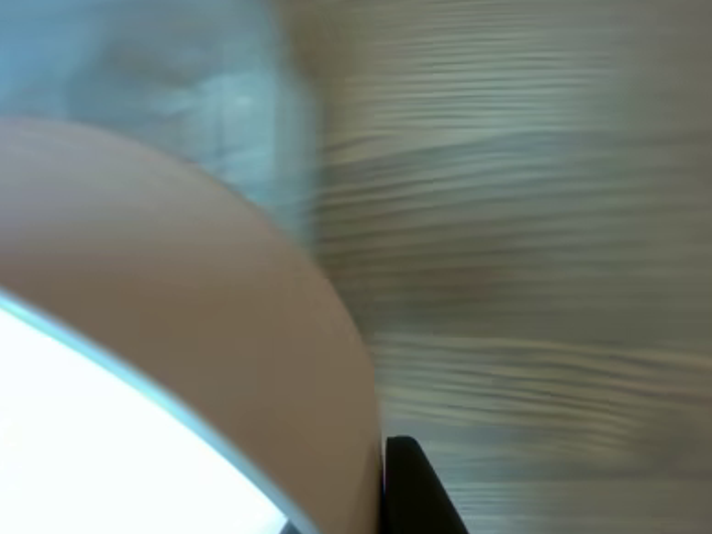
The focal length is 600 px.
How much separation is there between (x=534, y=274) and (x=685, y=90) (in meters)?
0.129

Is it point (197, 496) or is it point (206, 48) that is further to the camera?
point (206, 48)

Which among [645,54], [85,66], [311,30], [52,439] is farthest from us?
[85,66]

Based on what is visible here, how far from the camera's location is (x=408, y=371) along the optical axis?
0.364 metres

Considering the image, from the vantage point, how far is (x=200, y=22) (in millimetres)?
369

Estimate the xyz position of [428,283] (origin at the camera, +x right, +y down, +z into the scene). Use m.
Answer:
(0.044, 0.010, 0.357)

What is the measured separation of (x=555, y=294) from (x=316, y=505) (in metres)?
0.299

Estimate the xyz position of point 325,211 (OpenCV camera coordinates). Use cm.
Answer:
(-1.8, -3.4, 36.5)

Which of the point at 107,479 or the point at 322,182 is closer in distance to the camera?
the point at 107,479

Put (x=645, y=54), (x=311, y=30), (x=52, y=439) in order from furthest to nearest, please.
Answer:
(x=311, y=30), (x=645, y=54), (x=52, y=439)

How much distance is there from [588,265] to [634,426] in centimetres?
9.7

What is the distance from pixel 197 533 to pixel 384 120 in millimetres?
270

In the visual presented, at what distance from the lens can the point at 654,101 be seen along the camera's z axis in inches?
12.65

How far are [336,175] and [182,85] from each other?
0.376ft

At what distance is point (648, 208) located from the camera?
0.327 metres

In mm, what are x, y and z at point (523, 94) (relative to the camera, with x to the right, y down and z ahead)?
(96, -98, 335)

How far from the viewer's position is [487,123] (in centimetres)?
34.0

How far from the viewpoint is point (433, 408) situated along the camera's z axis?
0.363 m

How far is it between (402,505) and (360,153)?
30.3 cm

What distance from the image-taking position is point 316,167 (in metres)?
0.363

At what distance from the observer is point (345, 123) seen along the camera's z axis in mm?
357

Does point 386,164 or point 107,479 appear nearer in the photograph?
point 107,479

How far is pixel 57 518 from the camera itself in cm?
12.8
